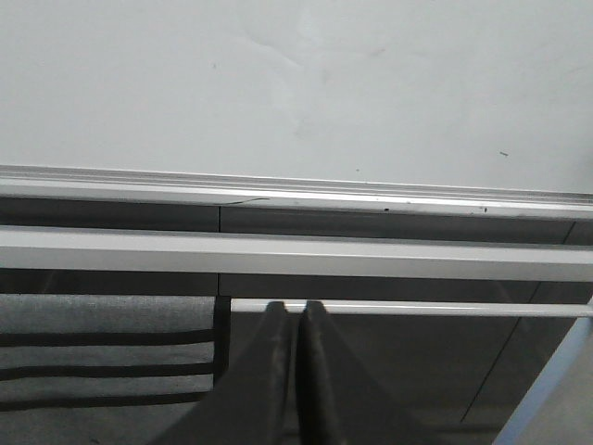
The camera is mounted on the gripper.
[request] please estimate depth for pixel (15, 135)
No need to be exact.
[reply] 24 centimeters
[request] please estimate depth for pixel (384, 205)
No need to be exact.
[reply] 28 centimeters
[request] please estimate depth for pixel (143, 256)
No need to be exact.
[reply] 29 centimeters
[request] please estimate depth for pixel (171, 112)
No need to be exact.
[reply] 24 centimeters
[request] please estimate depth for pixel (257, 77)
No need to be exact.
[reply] 23 centimeters
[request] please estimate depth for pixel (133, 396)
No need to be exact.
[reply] 37 centimeters
